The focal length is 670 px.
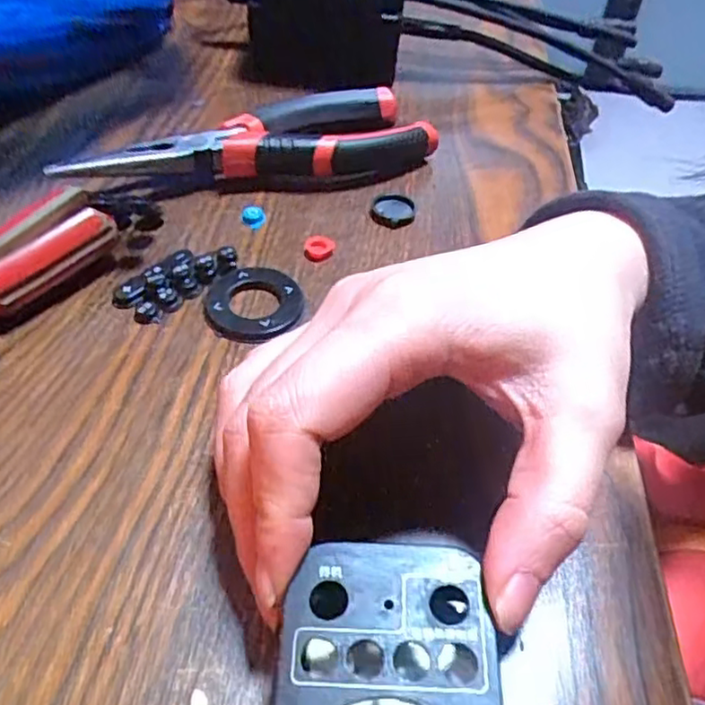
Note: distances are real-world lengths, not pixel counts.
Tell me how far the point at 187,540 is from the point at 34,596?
3.8 centimetres

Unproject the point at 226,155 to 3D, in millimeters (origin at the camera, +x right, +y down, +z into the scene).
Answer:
(-51, -79, 269)

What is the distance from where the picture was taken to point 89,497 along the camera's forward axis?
0.592 feet

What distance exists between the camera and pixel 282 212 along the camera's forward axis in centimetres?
26.9

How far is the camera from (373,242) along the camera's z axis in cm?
26.0

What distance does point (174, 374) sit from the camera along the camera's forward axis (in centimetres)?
21.1

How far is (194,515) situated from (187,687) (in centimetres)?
4.3

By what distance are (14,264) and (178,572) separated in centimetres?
11.4

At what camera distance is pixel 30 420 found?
196mm

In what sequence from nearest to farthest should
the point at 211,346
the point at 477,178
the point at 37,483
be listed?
the point at 37,483 < the point at 211,346 < the point at 477,178

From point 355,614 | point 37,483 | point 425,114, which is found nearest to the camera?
point 355,614

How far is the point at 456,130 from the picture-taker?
32.6cm

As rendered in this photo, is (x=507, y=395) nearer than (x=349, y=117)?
Yes

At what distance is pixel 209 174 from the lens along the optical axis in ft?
0.888

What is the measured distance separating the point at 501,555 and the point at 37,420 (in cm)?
13.8

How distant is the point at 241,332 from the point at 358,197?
0.089 metres

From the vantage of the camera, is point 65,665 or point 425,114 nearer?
point 65,665

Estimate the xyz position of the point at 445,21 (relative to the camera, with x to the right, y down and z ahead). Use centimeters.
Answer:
(4.6, -16.5, 33.1)

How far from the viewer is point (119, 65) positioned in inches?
12.33

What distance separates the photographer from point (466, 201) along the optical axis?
285mm

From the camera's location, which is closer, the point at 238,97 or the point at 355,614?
the point at 355,614

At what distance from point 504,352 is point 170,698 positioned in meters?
0.108

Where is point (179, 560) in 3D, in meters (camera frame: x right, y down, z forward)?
(-0.044, 0.053, 0.171)
